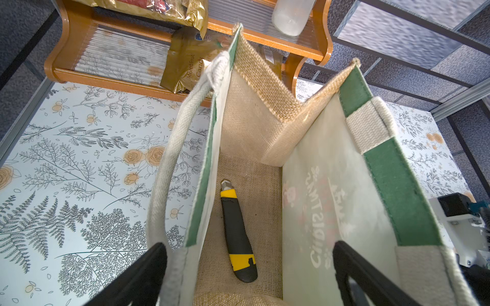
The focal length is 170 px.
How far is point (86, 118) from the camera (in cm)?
31.6
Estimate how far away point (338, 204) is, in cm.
18.5
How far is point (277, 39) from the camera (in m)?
0.299
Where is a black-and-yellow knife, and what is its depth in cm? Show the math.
Position in the image: (242, 258)
Edge pixels: (225, 234), (244, 229)
Span in pixels = √((244 - 225)² + (234 - 229)²) = 20 px
True span ≈ 3.3 cm
Distance from the camera = focal length · true span / span in pixels = 170 · 3.3 / 20 = 28.1 cm
